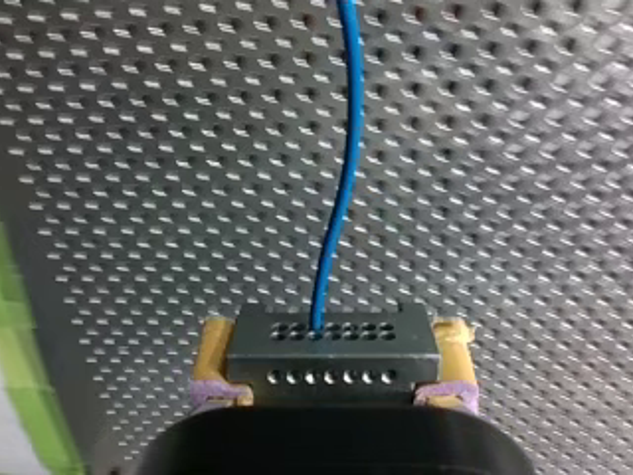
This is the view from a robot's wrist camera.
If I'm looking through this camera, how far away is the spot at (335, 159)? [meters] Answer: 0.365
Looking at this photo, what's the depth of the spot at (388, 384)? [meters] Answer: 0.111
Looking at this photo, what's the depth of the spot at (222, 390)? [meters] Answer: 0.110
the depth at the spot at (12, 90)? [meters] Answer: 0.367
How do the spot at (323, 157) and the spot at (556, 418) compare, which is closer to the camera? Answer: spot at (323, 157)
Does the spot at (548, 432) lie beyond 0.71 metres of the camera? Answer: No.
